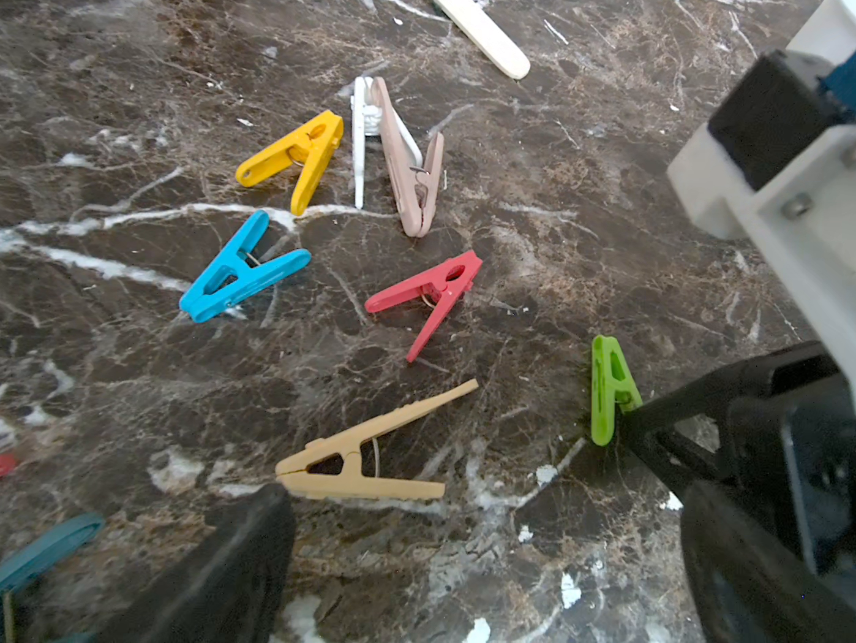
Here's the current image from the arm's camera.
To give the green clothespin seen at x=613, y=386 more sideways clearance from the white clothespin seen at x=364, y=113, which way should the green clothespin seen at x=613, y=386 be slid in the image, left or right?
Right
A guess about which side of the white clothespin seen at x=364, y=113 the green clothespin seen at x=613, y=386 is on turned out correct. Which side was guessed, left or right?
Right
